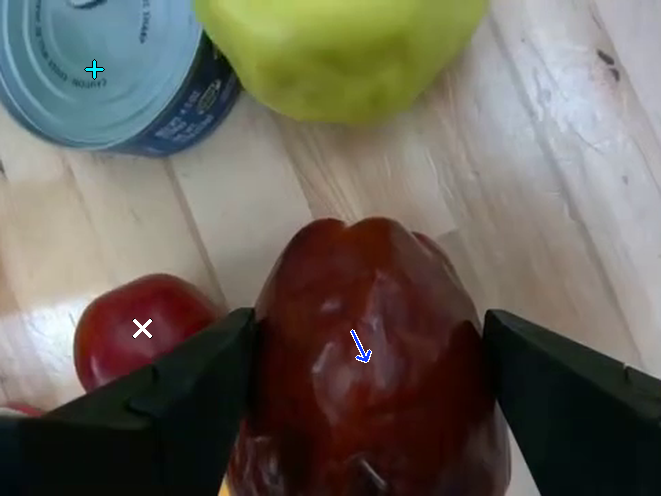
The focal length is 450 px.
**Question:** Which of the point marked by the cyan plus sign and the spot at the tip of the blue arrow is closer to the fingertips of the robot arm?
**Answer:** the spot at the tip of the blue arrow

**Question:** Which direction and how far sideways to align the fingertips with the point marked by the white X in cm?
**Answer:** left 6.7 centimeters

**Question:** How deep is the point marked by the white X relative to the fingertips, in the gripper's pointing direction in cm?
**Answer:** 2.3 centimeters

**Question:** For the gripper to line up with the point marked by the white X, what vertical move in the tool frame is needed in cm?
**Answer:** down 1.4 centimeters

